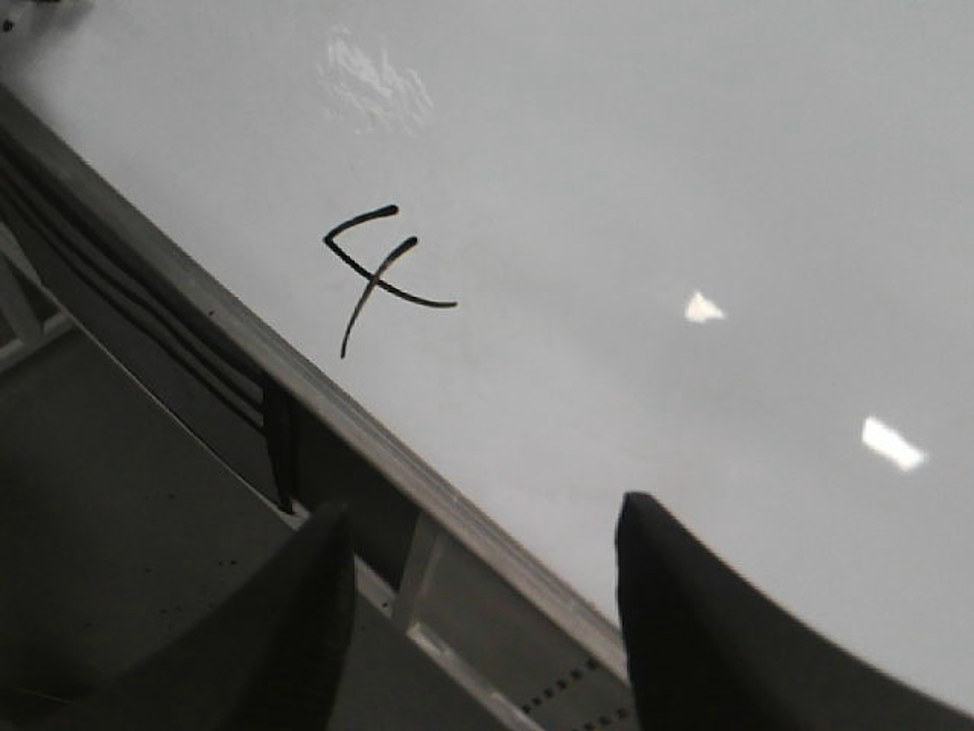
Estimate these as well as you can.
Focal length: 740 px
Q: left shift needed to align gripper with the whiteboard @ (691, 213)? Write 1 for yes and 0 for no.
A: 0
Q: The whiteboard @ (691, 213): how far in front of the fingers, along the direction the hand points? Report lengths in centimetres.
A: 20.3 cm
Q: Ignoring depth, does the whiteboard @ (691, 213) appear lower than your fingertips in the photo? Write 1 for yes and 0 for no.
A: 0
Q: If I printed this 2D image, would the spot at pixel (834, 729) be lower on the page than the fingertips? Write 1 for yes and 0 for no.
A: 1
